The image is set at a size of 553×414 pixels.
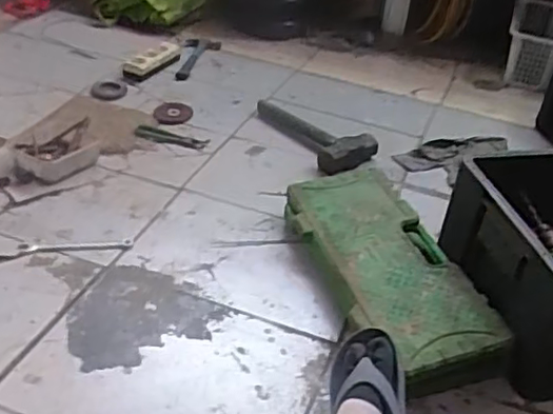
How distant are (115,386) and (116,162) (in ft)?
1.934

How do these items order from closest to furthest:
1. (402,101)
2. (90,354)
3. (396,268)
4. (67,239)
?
(90,354)
(396,268)
(67,239)
(402,101)

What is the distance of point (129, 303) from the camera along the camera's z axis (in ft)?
3.502

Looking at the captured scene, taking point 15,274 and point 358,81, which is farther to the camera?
point 358,81

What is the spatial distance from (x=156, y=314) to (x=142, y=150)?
516 millimetres

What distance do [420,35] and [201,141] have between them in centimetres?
84.1

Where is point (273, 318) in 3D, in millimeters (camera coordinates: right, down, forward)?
(-5, 180, 1081)

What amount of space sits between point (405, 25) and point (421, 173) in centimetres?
69.7

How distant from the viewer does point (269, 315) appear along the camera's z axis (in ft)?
3.555

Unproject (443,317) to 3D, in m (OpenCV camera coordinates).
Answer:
(0.246, 0.163, 0.979)

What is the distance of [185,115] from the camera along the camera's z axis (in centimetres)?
161.0

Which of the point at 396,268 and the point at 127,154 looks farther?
the point at 127,154

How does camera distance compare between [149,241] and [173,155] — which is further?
[173,155]

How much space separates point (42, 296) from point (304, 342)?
0.422m

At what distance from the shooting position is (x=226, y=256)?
119.3cm

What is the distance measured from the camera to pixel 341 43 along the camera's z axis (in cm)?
193.6

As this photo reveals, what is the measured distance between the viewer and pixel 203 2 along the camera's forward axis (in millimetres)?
2063

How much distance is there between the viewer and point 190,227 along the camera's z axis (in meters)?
1.261

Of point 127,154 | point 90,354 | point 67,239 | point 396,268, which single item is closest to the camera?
point 90,354

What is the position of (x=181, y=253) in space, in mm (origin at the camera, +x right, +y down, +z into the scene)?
(-166, 81, 1181)

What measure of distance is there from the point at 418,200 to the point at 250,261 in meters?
0.413

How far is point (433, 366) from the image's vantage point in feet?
3.073

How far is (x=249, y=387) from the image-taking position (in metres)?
0.954
